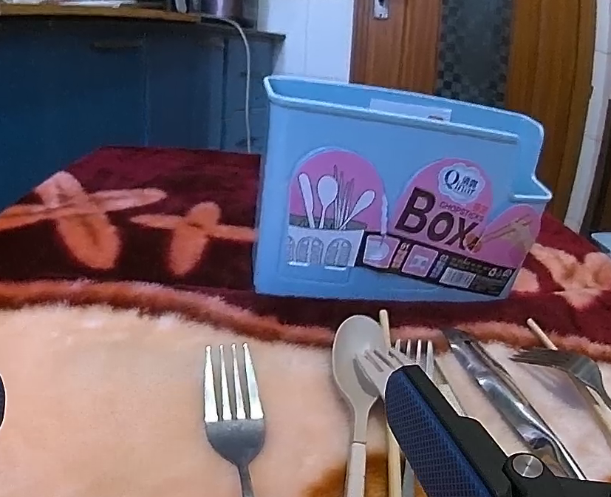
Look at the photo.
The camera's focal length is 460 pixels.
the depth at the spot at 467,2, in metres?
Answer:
That's 1.274 metres.
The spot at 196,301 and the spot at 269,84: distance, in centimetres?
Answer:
Around 12.7 centimetres, point to point.
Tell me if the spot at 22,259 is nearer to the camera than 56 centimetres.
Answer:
Yes.
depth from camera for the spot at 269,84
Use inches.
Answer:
Estimated at 9.5 inches.
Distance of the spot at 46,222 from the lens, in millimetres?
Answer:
The depth is 308 millimetres.
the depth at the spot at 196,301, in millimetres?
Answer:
I'd estimate 247 millimetres.
